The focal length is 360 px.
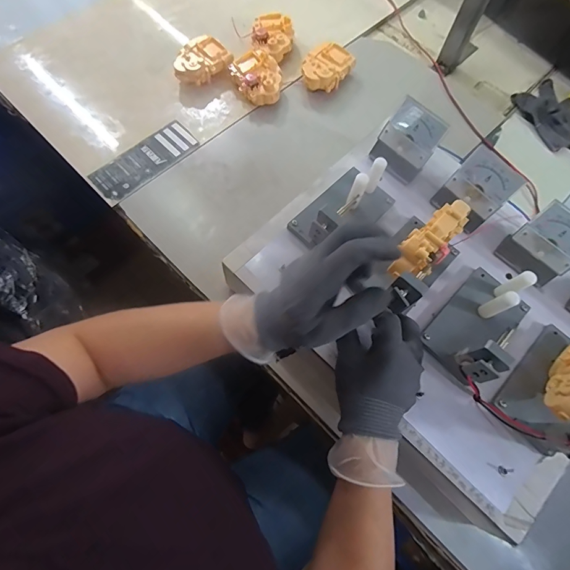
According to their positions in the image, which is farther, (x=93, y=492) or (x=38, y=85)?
(x=38, y=85)

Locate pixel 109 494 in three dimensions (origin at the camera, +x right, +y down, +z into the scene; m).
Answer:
(-0.108, 0.130, 0.223)

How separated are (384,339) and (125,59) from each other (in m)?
0.630

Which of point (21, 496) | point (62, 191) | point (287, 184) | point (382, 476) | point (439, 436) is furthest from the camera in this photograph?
point (62, 191)

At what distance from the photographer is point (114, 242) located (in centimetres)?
115.6

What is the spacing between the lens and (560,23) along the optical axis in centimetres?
65.9

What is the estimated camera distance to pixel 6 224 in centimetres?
94.0

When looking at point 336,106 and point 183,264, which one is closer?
point 183,264

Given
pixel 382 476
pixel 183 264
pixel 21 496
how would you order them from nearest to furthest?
pixel 21 496 < pixel 382 476 < pixel 183 264

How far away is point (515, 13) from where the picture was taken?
0.690m

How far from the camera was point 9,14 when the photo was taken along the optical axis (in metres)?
0.963

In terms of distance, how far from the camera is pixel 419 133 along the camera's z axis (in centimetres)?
41.6

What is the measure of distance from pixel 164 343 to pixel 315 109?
0.470 meters

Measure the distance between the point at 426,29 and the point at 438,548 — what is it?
2.815 ft

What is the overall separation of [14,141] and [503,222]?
944 mm

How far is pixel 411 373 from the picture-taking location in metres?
0.333

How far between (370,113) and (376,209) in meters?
0.258

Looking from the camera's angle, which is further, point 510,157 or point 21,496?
point 510,157

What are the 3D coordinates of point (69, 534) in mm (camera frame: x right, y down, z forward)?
(-114, 132, 191)

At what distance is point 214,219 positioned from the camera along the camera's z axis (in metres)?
0.520

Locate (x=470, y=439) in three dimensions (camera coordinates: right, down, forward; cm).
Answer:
(18.3, 15.2, 35.7)

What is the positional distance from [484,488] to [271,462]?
30.7 centimetres

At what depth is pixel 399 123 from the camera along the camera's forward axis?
422mm
